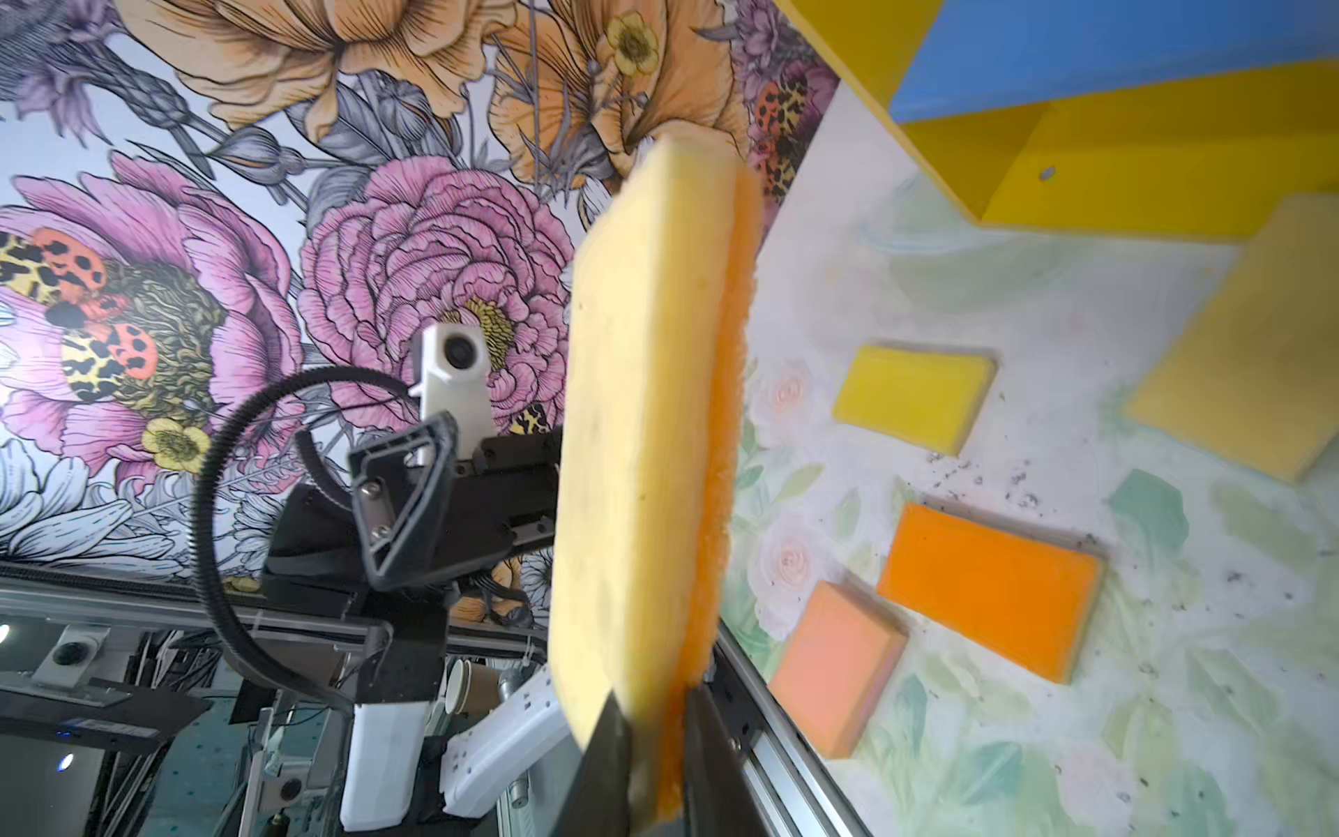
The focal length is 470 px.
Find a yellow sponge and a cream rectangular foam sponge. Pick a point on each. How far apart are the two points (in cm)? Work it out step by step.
Yellow sponge: pixel (913, 396), depth ≈ 37.6 cm
Cream rectangular foam sponge: pixel (662, 280), depth ≈ 7.4 cm
Difference across the image ≈ 20.6 cm
Depth difference = 37.6 − 7.4 = 30.2 cm
Distance = √(difference across the image² + depth difference²) = √(20.6² + 30.2²) = 36.6 cm
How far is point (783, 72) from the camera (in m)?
0.63
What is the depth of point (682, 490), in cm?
7.5
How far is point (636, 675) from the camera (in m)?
0.08
